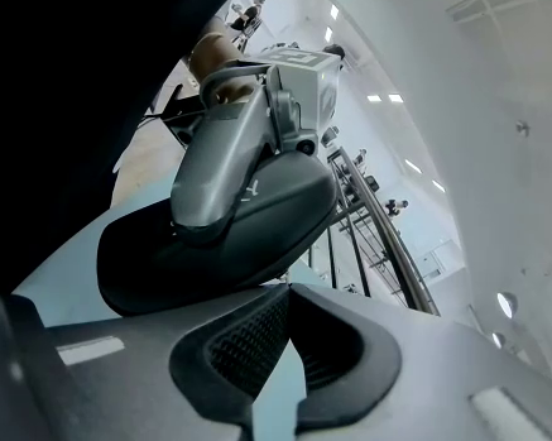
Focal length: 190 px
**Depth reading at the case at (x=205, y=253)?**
3.6 inches.

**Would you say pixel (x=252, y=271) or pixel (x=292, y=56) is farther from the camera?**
Pixel (x=292, y=56) lies farther out.

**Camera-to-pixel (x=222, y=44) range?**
The depth is 5.7 inches.

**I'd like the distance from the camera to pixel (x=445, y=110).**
About 74.7 inches.

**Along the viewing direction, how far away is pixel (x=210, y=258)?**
Close to 3.6 inches.

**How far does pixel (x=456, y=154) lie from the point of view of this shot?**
It's 88.4 inches away.

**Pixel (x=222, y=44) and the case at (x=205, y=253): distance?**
It's about 8.1 inches.

